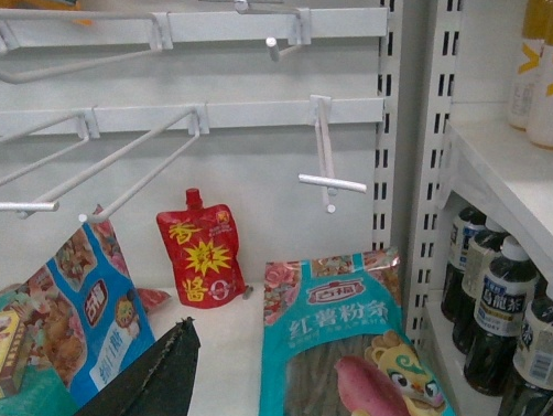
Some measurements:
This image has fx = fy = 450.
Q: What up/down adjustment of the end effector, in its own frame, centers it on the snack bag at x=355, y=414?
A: Shift 283 mm down to line up.
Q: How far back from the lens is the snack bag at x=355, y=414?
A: That's 416 mm.
